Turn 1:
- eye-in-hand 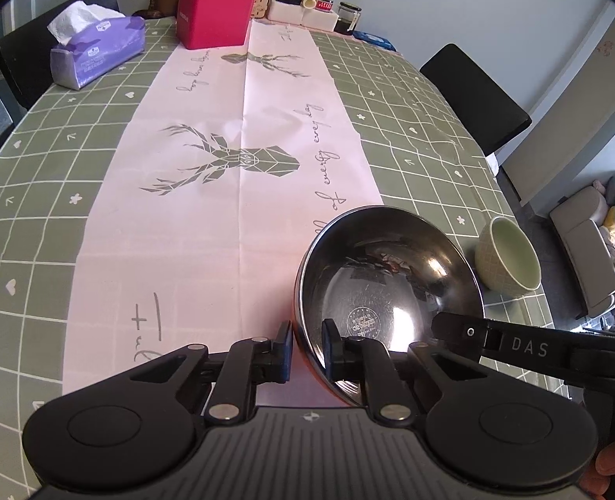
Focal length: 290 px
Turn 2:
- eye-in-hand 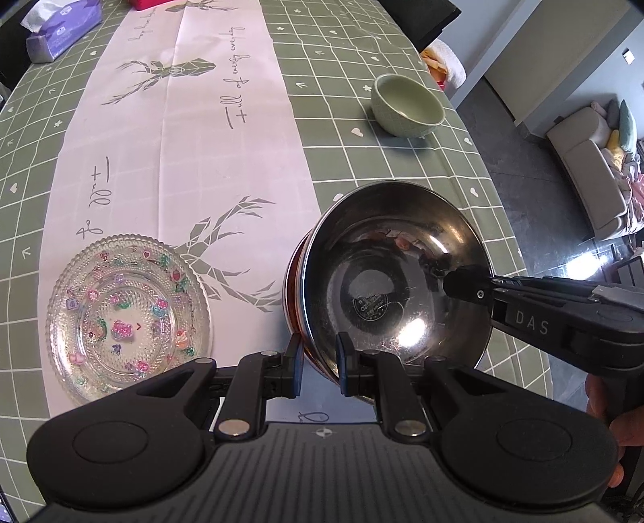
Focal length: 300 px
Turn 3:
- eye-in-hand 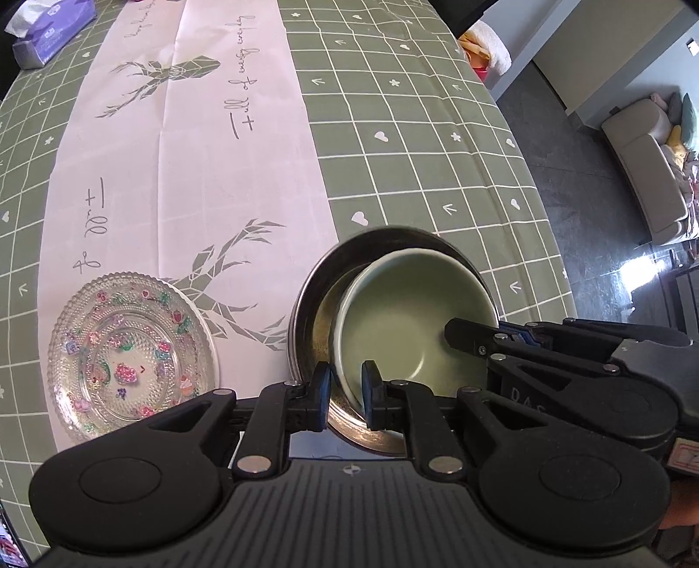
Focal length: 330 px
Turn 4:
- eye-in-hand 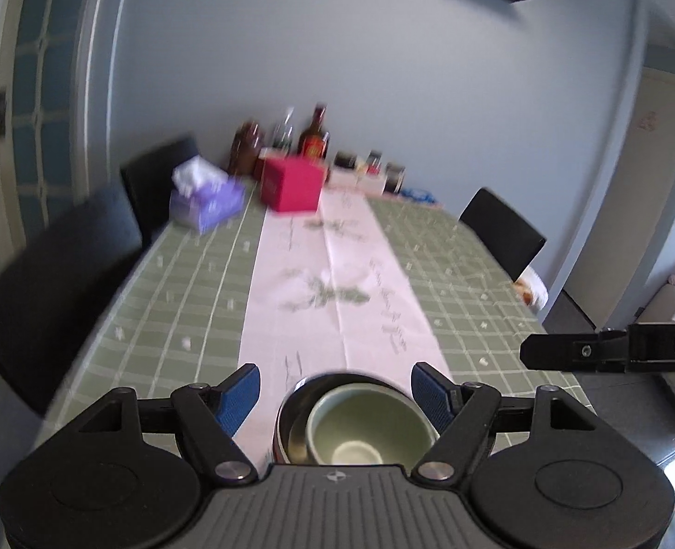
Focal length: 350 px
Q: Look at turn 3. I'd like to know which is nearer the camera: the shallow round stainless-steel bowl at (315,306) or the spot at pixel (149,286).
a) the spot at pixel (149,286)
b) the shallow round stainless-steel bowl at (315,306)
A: b)
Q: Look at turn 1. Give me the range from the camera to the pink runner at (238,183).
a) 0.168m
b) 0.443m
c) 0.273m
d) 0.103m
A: c)
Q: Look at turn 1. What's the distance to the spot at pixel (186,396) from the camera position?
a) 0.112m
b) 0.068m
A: b)
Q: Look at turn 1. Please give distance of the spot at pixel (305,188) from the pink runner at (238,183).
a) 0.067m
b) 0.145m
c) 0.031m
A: a)
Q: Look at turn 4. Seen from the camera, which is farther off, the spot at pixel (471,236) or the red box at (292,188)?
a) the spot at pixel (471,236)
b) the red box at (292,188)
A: a)
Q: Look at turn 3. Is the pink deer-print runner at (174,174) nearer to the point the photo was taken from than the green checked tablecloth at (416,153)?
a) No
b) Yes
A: b)
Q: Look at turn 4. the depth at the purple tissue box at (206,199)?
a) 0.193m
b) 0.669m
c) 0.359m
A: b)
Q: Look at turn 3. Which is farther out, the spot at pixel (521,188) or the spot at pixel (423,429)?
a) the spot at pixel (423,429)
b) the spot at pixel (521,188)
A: b)
